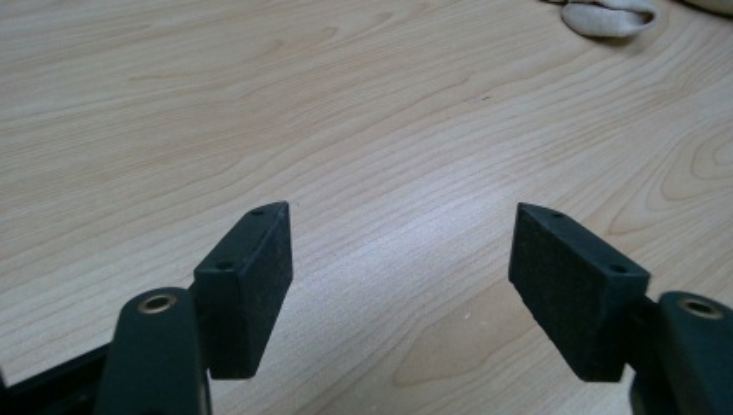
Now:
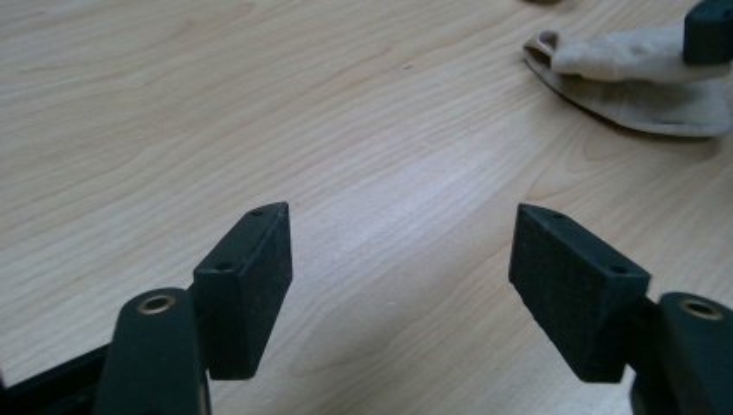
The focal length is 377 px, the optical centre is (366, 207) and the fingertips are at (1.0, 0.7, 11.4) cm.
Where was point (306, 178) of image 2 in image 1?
[398, 197]
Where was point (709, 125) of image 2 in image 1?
out of view
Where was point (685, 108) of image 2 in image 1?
out of view
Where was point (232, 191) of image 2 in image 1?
[328, 203]
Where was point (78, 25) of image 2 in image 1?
[179, 38]
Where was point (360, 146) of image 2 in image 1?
[446, 169]
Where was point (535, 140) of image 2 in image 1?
[613, 177]
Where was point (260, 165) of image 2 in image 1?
[353, 180]
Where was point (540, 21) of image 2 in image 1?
[610, 61]
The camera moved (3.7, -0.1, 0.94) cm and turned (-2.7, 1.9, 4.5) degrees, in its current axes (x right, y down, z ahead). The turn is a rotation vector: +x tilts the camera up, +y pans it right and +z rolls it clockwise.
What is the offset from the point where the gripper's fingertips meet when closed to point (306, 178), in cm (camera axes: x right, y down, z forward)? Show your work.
Same point in image 1: (398, 197)
Lens distortion: small
With the camera's turn undone = (398, 197) rotated by (2.7, -1.9, -4.5) degrees = (384, 177)
Disparity in x = 384 − 306 = 78 px
Pixels from centre = 384 − 366 = 18 px
Depth = (focal length × move right − pixels from centre × move ahead) ÷ disparity = (377 × 3.7 − 18 × 0.94) ÷ 78 = (1394.9 − 16.92) ÷ 78 = 1377.98 ÷ 78 = 17.7 cm
Right of the camera = (x − centre x) × depth ÷ focal length = (306 − 366) × 17.7 ÷ 377 = -2.8 cm
Down from the camera = (y − centre y) × depth ÷ focal length = (178 − 207) × 17.7 ÷ 377 = -1.4 cm
Offset = (right, down, depth) − fingertips = (-2.8, -1.4, 17.7) − (1.0, 0.7, 11.4) = (-3.8, -2.1, 6.3) cm
Between the fingers? no
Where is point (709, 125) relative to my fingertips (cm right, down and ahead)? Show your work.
Same point in image 1: out of view, so can't triangulate
Estimated depth ≈ 20.0 cm
Right of the camera ≈ 18.4 cm
Down from the camera ≈ -4.4 cm
Offset = (right, down, depth) − fingertips = (18.4, -4.4, 20.0) − (1.0, 0.7, 11.4) = (17.4, -5.1, 8.6) cm
Between the fingers? no
